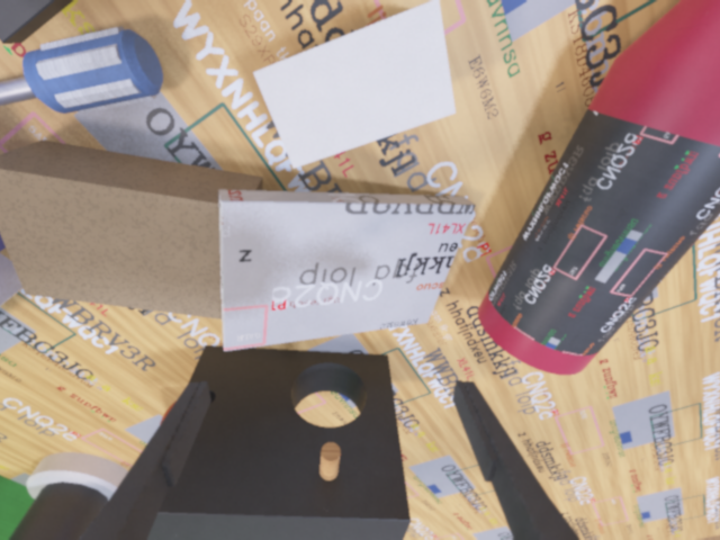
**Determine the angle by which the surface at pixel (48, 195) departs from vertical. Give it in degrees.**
90°

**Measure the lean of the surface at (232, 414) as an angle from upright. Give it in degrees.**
0°

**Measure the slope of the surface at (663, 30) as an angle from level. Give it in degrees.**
90°

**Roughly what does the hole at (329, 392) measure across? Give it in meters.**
0.050 m

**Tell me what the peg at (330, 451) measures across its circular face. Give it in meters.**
0.010 m

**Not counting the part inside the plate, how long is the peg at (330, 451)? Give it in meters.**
0.019 m

